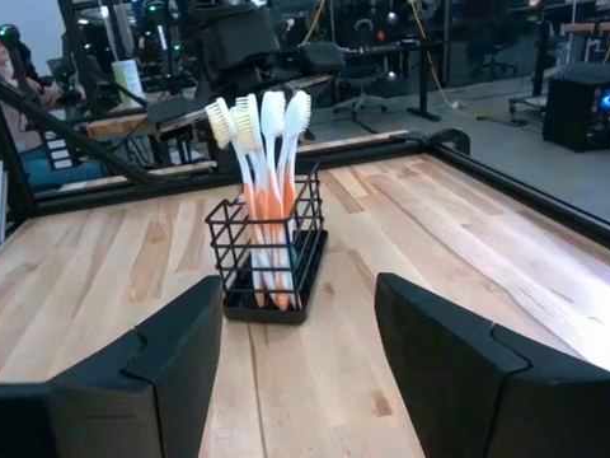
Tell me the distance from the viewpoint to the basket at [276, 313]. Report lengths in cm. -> 36.0 centimeters from the camera.
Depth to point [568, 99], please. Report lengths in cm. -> Around 301.9 centimeters.
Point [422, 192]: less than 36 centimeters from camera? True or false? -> False
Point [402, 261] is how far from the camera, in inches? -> Somewhere near 17.5 inches.
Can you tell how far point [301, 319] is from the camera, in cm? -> Looks like 36.1 centimeters.
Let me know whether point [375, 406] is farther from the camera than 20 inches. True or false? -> False
